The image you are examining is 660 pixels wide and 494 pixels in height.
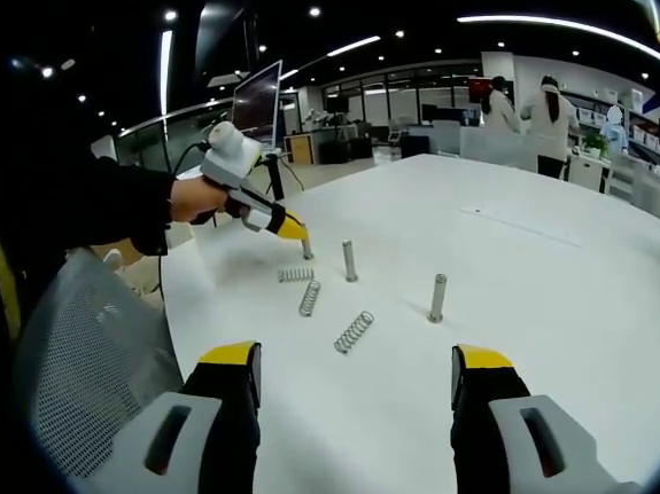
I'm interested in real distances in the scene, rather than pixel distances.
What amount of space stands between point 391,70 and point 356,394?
666.9cm

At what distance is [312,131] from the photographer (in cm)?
477.6

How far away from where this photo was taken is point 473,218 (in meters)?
0.432

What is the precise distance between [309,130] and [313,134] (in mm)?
416

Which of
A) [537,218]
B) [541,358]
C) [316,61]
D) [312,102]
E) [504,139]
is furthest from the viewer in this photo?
[312,102]

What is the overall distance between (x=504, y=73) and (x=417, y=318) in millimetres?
6156

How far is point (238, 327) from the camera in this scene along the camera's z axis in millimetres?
275

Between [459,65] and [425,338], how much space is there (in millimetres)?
6541

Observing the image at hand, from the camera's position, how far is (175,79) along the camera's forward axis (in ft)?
11.736

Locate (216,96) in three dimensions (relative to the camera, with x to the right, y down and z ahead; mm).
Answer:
(-2986, -3762, 4831)

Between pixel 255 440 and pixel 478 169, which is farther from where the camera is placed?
pixel 478 169

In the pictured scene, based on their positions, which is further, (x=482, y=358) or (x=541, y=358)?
(x=541, y=358)

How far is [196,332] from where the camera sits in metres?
0.270

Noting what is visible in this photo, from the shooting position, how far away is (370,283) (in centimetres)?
31.4

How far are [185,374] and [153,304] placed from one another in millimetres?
169

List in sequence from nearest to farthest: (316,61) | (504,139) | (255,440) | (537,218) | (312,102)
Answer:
(255,440)
(537,218)
(504,139)
(316,61)
(312,102)

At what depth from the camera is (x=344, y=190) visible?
0.688 metres

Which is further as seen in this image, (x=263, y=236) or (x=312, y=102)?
(x=312, y=102)

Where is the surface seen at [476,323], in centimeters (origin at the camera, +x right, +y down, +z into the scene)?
(15.6, 8.5, 21.8)

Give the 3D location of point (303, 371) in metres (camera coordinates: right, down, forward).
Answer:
(-0.027, 0.120, 0.211)

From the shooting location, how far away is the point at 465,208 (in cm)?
47.7

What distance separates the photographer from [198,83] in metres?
4.141

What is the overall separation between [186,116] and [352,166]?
14.660 feet
